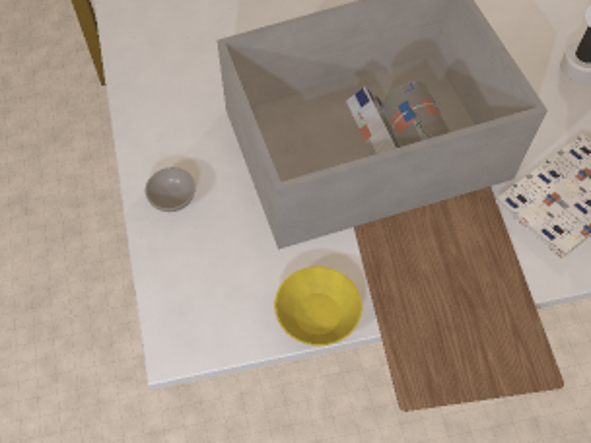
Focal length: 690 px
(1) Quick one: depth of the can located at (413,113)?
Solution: approx. 105.9 centimetres
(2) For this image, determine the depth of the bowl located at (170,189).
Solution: approx. 115.4 centimetres
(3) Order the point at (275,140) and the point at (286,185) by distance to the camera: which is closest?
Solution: the point at (286,185)
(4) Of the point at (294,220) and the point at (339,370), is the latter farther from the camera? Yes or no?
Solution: yes
